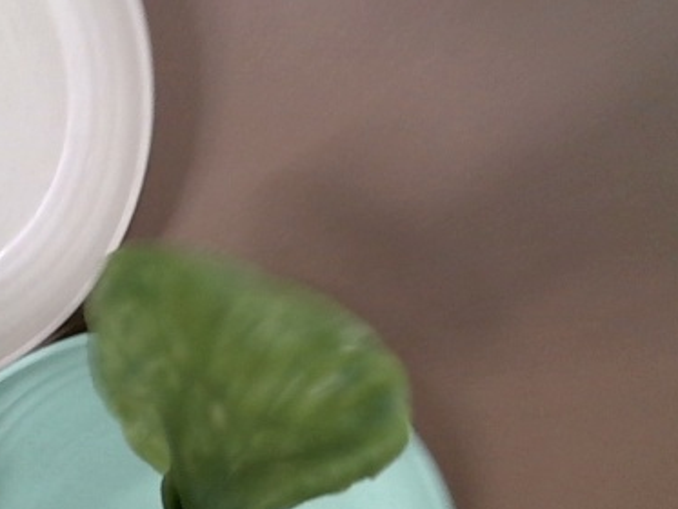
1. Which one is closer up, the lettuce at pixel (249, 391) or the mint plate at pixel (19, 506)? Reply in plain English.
In this photo, of the lettuce at pixel (249, 391) and the mint plate at pixel (19, 506), the one closer to the camera is the lettuce.
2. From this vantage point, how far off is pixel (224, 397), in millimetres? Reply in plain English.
Seen from the camera, pixel (224, 397) lies at a depth of 130 mm.
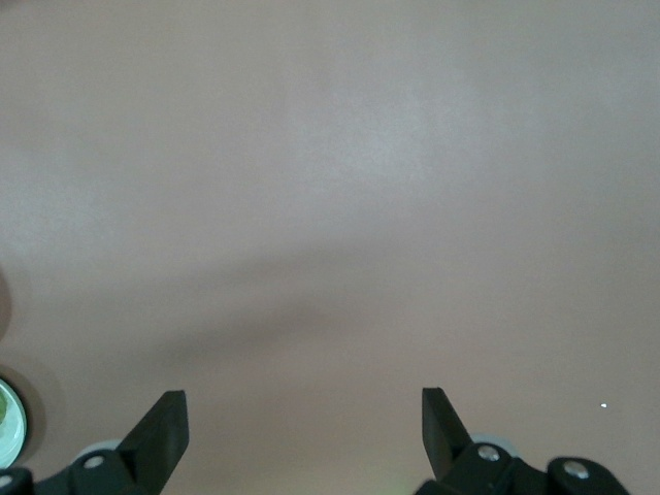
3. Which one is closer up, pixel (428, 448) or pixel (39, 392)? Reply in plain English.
In this photo, of pixel (428, 448) and pixel (39, 392), the one closer to the camera is pixel (428, 448).
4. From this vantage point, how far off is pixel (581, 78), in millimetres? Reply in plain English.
Seen from the camera, pixel (581, 78) lies at a depth of 575 mm.
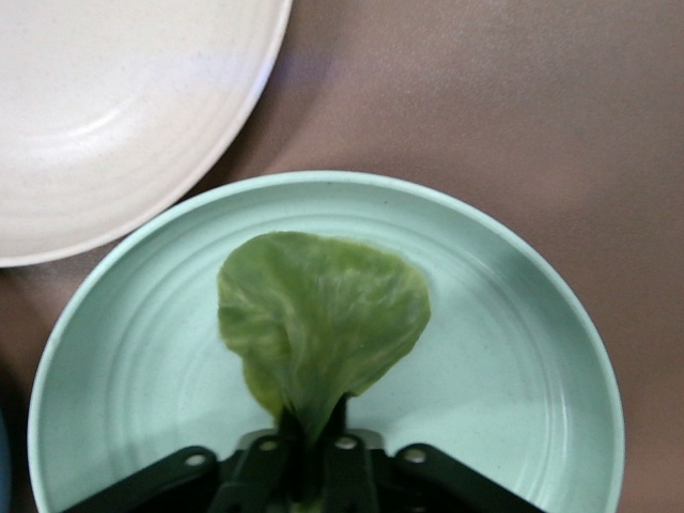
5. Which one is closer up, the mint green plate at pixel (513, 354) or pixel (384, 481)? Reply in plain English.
In this photo, of the mint green plate at pixel (513, 354) and pixel (384, 481), the one closer to the camera is pixel (384, 481).
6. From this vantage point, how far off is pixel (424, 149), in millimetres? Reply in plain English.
Seen from the camera, pixel (424, 149) lies at a depth of 145 mm.
